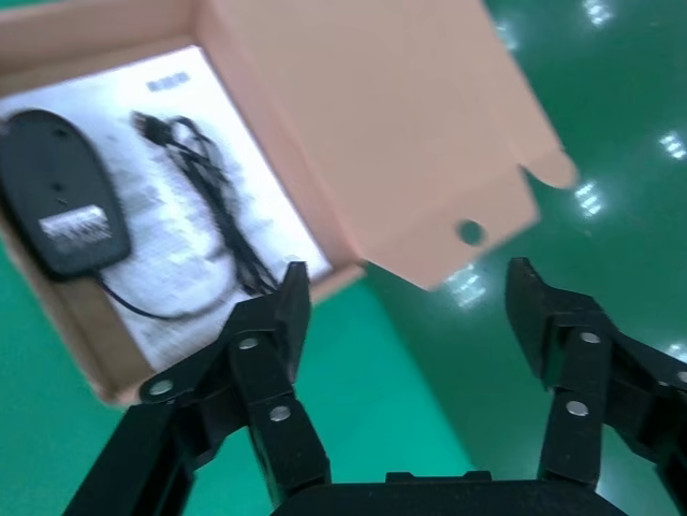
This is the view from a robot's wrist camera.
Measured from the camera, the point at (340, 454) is 35.1 centimetres away.
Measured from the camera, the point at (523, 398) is 42.6 centimetres away.
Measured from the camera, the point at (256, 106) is 36.2 centimetres away.
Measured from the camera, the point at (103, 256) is 30.8 centimetres away.
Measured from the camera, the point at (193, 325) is 32.9 centimetres away.
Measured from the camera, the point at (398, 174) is 35.8 centimetres away.
